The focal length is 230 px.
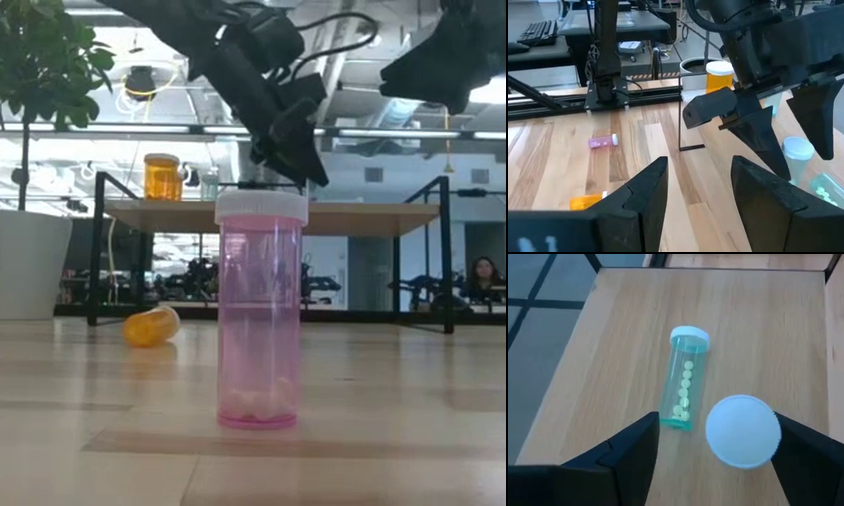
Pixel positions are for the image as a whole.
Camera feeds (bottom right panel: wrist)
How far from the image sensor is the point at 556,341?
148.7 cm

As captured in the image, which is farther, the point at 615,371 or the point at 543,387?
the point at 543,387

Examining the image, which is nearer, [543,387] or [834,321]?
[834,321]

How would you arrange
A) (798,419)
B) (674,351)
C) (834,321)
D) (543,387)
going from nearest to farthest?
1. (798,419)
2. (674,351)
3. (834,321)
4. (543,387)

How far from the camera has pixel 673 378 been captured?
0.488ft

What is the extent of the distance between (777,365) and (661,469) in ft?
0.328

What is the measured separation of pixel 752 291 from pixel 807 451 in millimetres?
141

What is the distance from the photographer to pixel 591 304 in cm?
20.2

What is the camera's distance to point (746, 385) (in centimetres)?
14.6

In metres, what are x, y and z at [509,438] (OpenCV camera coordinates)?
(-0.911, 0.320, 1.285)

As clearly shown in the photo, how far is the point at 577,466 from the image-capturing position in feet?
0.191

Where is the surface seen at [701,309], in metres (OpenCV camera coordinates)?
(0.020, -0.055, 0.177)

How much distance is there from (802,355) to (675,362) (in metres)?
0.086

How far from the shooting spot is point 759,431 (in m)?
0.079

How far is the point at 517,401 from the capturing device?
4.485ft

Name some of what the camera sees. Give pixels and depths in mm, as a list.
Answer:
- upright white-capped bottle [743, 431]: 80 mm
- teal bottle [684, 380]: 147 mm
- shelf [772, 318]: 162 mm

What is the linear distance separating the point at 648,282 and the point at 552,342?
4.953ft

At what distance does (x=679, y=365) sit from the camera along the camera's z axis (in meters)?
0.150
